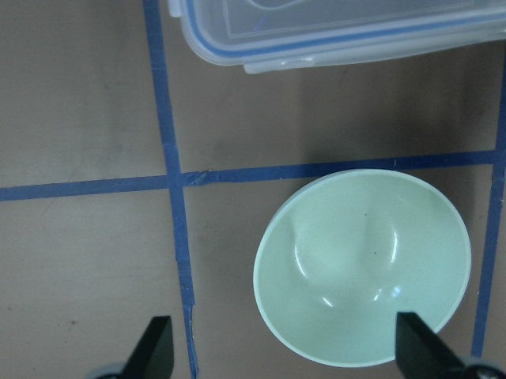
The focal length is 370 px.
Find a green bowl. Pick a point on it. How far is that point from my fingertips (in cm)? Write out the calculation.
Where the fingertips would meet: pixel (281, 321), depth ≈ 16.0 cm
Green bowl: pixel (366, 245), depth ≈ 27.8 cm
Ahead = object depth - fingertip depth = 27.8 - 16.0 = 11.8 cm
Right of the fingertips ≈ 7.3 cm
Down from the fingertips ≈ -1.6 cm
Distance = sqrt(ahead^2 + right^2 + down^2) = sqrt(11.8^2 + 7.3^2 + (-1.6)^2) = 14.0 cm
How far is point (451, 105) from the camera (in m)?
0.256
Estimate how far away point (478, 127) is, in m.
0.261
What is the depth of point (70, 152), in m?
0.257
